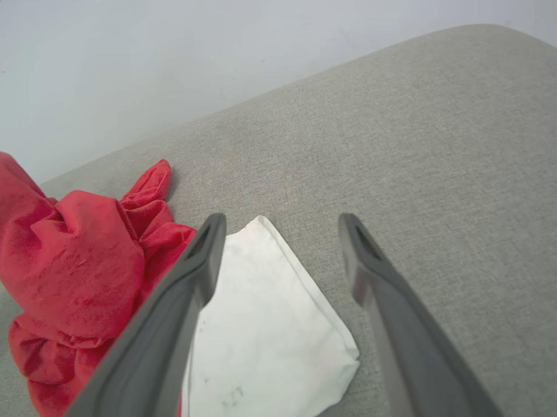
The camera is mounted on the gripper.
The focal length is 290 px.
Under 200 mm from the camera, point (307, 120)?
No

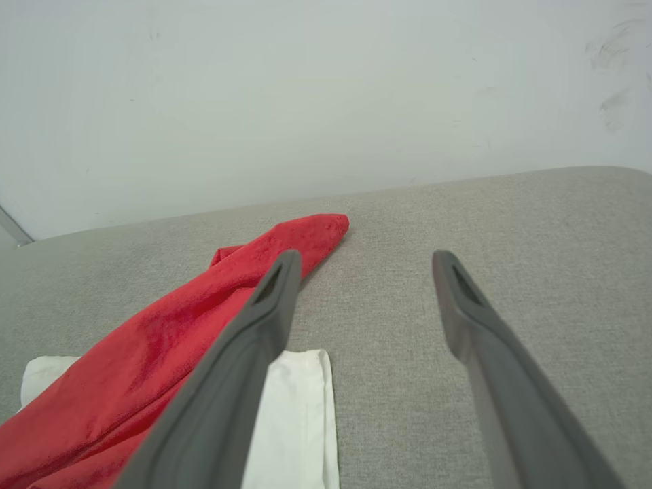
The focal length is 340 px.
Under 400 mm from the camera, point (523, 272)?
Yes

